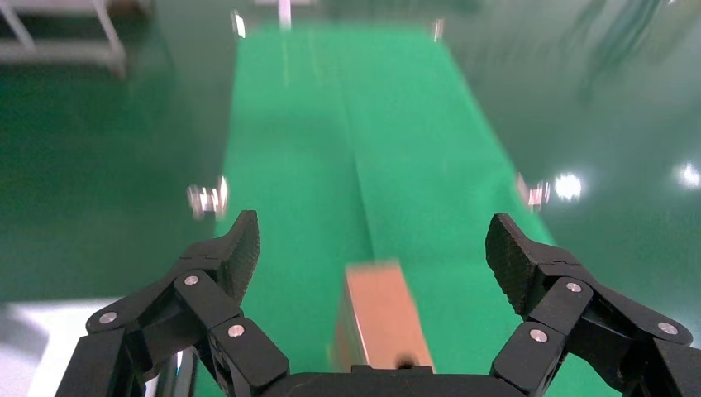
1. Nearer to camera: pixel x=447, y=308, or pixel x=442, y=169? Answer in JSON.
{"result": "pixel x=447, y=308"}
2. I want to know how far pixel x=453, y=331 is from the camera. Use centimeters. Answer in JSON.
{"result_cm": 51.4}
3. How far from the camera would you say pixel x=667, y=260 is? Use centimeters. Answer in JSON.
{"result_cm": 58.1}
4. Where along the depth axis is pixel x=682, y=269, counting from the camera? Use centimeters. Answer in JSON.
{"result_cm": 57.3}
5. How far are pixel x=447, y=308 and pixel x=671, y=298 from each other? Use centimeters. Answer in JSON.
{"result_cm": 34.7}
6. Pixel x=371, y=209 — depth? Use centimeters. Answer in JSON.
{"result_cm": 62.6}
7. How far does pixel x=671, y=298 lie from the point of view of this shot? Use centimeters. Answer in JSON.
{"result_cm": 54.5}
